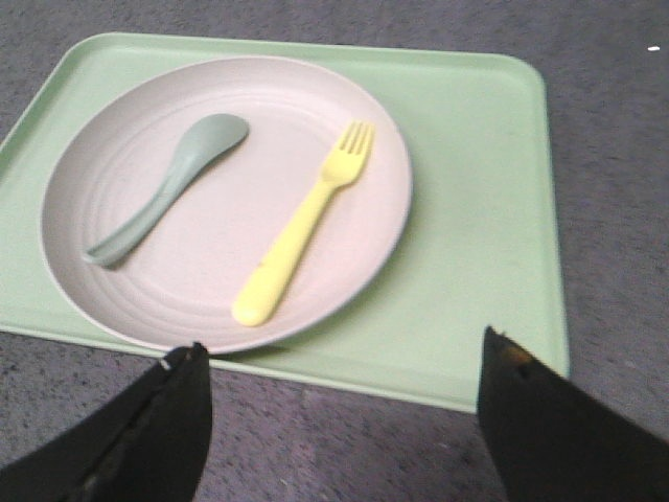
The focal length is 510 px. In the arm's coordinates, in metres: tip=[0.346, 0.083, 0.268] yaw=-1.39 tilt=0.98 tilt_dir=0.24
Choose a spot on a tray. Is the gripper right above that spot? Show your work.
Tray: pixel (473, 266)
Spot straight below the gripper: (377, 497)
Offset right in the image ≈ 0.063 m
Offset up in the image ≈ 0.119 m
Image right, in the arm's axes = (cos(yaw), sin(yaw)) = (cos(-1.39), sin(-1.39)) = (0.180, -0.984)
Image up, in the arm's axes = (-sin(yaw), cos(yaw)) = (0.984, 0.180)
Move = offset right * image right + offset up * image up = 0.063 * (0.180, -0.984) + 0.119 * (0.984, 0.180) = (0.128, -0.041) m
New position = tip + move = (0.346, 0.083) + (0.128, -0.041) = (0.474, 0.042) m
Distance to move = sqrt(0.128^2 + (-0.041)^2) = 0.134 m
Lined up (within 0.02 m)? 0.134 >= 0.02, so no
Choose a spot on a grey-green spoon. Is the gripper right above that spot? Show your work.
Grey-green spoon: pixel (214, 135)
Spot straight below the gripper: (377, 497)
Offset right in the image ≈ -0.095 m
Offset up in the image ≈ 0.221 m
Image right, in the arm's axes = (cos(yaw), sin(yaw)) = (cos(-1.39), sin(-1.39)) = (0.180, -0.984)
Image up, in the arm's axes = (-sin(yaw), cos(yaw)) = (0.984, 0.180)
Move = offset right * image right + offset up * image up = -0.095 * (0.180, -0.984) + 0.221 * (0.984, 0.180) = (0.200, 0.133) m
New position = tip + move = (0.346, 0.083) + (0.200, 0.133) = (0.546, 0.216) m
Distance to move = sqrt(0.200^2 + 0.133^2) = 0.240 m
Lined up (within 0.02 m)? 0.240 >= 0.02, so no
